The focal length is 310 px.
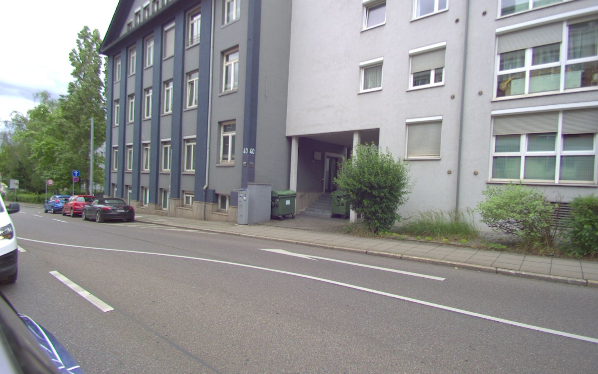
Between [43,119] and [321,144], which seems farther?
[43,119]

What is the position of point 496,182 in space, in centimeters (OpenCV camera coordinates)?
(681, -13, 1048)

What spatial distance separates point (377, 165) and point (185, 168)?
1302 cm

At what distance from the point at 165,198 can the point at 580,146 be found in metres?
21.5

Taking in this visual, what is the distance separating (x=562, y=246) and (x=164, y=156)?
2115 cm

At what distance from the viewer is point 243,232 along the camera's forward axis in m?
12.4

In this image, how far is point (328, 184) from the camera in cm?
2057

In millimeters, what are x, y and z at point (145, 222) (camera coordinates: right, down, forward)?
(-8454, 1991, 17614)

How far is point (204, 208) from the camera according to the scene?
56.6 ft

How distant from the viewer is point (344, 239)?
1028 centimetres

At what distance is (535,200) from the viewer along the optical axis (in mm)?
7899

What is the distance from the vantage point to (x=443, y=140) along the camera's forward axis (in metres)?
11.7

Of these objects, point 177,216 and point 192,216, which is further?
point 177,216

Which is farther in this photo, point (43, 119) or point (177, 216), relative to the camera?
point (43, 119)

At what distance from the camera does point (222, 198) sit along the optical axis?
56.0ft

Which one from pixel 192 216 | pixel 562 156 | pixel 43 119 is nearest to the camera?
pixel 562 156

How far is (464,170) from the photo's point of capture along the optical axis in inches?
440

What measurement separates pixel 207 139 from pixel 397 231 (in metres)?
11.3

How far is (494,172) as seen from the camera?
1074 centimetres

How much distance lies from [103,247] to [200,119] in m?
10.4

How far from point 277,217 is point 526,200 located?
10.1 meters

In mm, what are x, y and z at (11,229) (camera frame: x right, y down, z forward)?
(-4443, 659, 4879)

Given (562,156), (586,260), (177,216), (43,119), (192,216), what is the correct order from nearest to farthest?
(586,260) → (562,156) → (192,216) → (177,216) → (43,119)
